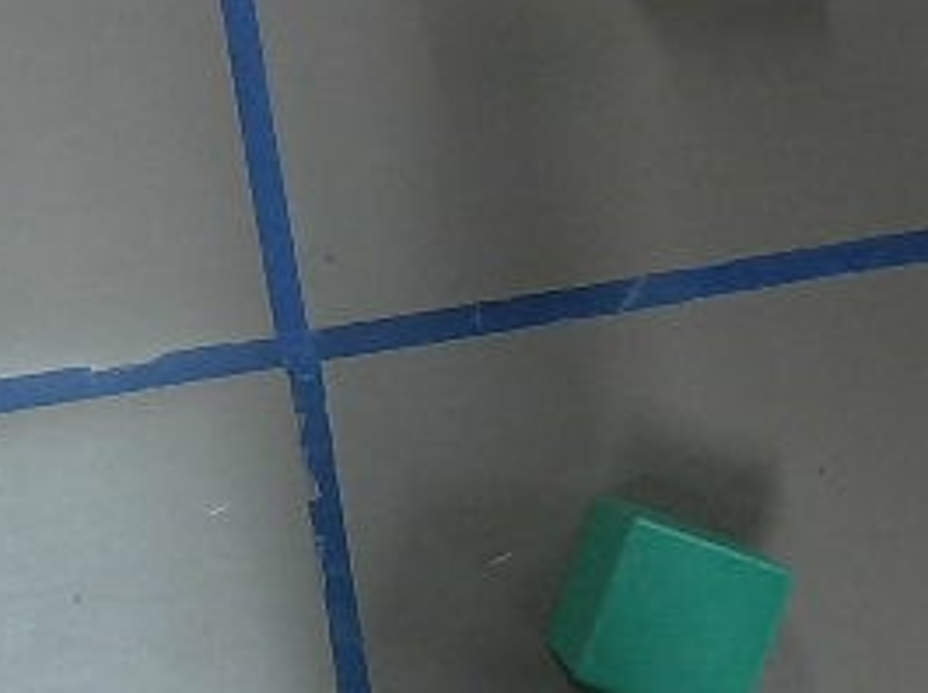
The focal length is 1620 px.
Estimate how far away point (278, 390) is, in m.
0.489
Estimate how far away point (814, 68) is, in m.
0.492
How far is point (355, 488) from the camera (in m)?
0.492
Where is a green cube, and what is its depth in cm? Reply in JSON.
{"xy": [667, 610], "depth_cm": 44.6}
